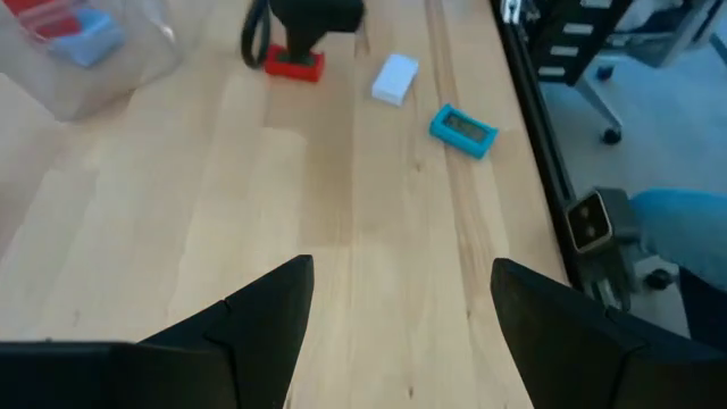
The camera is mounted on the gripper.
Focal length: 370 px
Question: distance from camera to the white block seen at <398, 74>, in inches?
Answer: In this image, the depth of the white block seen at <398, 74> is roughly 16.0 inches.

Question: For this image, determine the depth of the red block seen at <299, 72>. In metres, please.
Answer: The camera is separated from the red block seen at <299, 72> by 0.407 metres.

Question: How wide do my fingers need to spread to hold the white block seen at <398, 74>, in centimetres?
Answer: Measured across, the white block seen at <398, 74> comes to 3.4 centimetres.

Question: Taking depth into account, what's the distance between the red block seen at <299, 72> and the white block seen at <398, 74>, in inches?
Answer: Straight-line distance, the red block seen at <299, 72> to the white block seen at <398, 74>: 4.3 inches.

